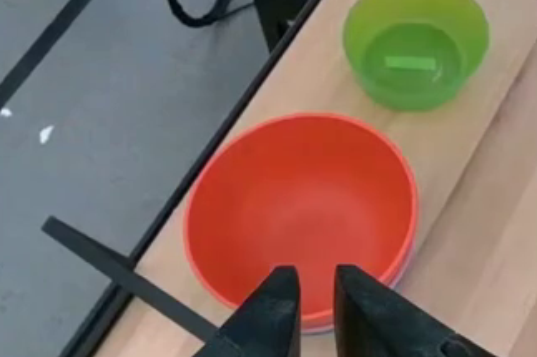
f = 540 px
Do you know how far the fingertips are from the red bowl near <303, 215>?
28.5 centimetres
